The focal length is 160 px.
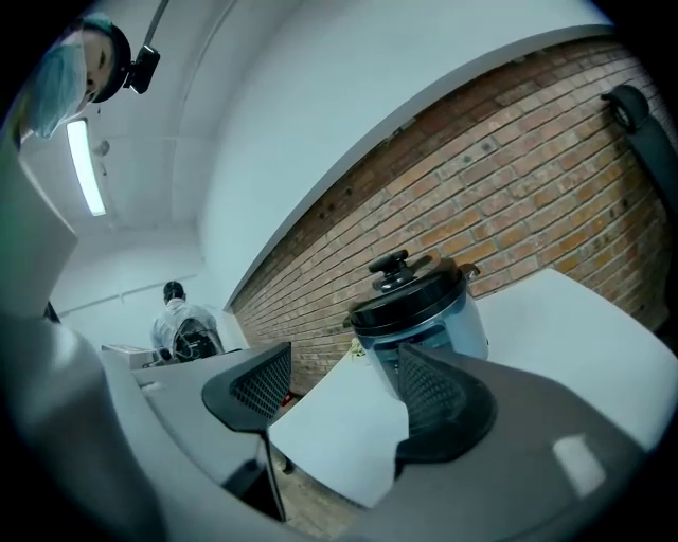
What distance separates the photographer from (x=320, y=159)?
55.2cm

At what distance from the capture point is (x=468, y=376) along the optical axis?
0.142ft

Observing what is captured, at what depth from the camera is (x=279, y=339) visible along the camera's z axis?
1394 millimetres

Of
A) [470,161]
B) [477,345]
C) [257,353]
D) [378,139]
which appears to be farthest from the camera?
[378,139]

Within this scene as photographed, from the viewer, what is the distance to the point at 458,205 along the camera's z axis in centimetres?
45.0

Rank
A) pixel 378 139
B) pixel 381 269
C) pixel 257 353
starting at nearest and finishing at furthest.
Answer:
pixel 257 353 < pixel 381 269 < pixel 378 139

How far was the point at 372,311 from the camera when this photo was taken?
247 millimetres

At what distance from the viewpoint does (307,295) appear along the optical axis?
992mm

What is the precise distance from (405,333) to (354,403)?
27.7 centimetres

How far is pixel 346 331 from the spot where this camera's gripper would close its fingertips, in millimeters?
813

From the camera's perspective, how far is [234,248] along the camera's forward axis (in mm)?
1195

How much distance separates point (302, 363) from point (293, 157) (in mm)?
1467

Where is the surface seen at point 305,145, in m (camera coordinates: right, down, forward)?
(-0.148, -0.522, 0.574)

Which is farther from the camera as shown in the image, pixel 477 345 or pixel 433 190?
pixel 433 190

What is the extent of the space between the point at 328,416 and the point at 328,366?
796 mm

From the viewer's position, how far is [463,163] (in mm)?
401

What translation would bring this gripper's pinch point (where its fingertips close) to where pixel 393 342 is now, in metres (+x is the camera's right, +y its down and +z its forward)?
(0.084, 0.054, 0.107)

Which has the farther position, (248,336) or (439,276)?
(248,336)

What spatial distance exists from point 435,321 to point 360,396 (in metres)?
0.30

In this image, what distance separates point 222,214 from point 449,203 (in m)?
1.68

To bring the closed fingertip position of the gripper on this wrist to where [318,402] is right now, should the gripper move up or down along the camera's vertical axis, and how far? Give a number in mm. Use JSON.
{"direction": "down", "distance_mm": 340}

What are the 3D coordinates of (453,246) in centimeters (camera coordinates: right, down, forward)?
(39.4, -7.8, 48.7)

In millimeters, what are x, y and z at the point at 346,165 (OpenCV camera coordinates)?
(26, -408, 571)

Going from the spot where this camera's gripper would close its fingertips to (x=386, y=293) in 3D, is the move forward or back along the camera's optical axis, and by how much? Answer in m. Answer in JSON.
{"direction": "forward", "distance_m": 0.168}

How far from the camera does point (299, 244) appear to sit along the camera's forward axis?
3.073 feet

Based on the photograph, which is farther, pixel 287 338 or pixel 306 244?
pixel 287 338

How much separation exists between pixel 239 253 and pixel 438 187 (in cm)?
132.8
